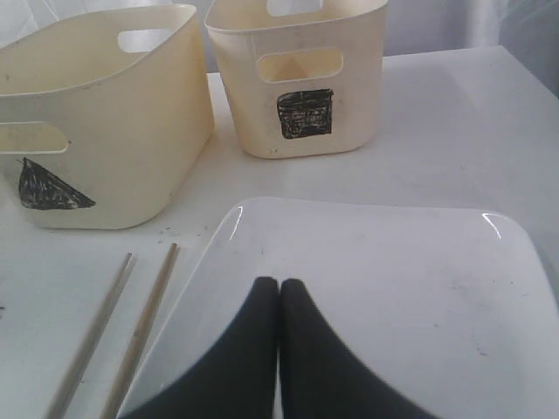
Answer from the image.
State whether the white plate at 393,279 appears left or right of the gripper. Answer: right
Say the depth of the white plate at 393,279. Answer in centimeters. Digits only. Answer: 31.6
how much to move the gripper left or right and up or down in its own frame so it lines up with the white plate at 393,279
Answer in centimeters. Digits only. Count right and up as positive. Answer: (8.7, -9.9)
